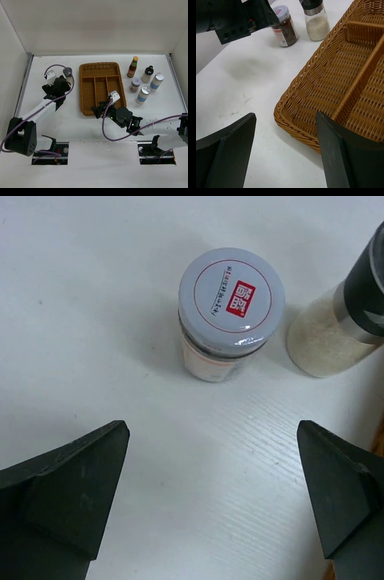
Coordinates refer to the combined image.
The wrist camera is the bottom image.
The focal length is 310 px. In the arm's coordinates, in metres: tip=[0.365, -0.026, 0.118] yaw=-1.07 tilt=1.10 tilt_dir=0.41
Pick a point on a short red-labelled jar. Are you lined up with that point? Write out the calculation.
Short red-labelled jar: at (227, 308)
Spot straight below the gripper: (192, 440)
Error right in the picture ≈ 0.011 m
Error up in the picture ≈ 0.067 m
Picture right, in the arm's axes = (cos(yaw), sin(yaw)) = (cos(-1.07), sin(-1.07)) = (0.480, -0.877)
Picture up, in the arm's axes = (-sin(yaw), cos(yaw)) = (0.877, 0.480)
Move = error right · picture right + error up · picture up = 0.011 · (0.480, -0.877) + 0.067 · (0.877, 0.480) = (0.064, 0.023) m
New position = tip + move = (0.365, -0.026) + (0.064, 0.023) = (0.429, -0.003) m
Length of the move = √(0.064² + 0.023²) = 0.068 m
Lined up (within 0.02 m)? 0.068 ≥ 0.02, so no
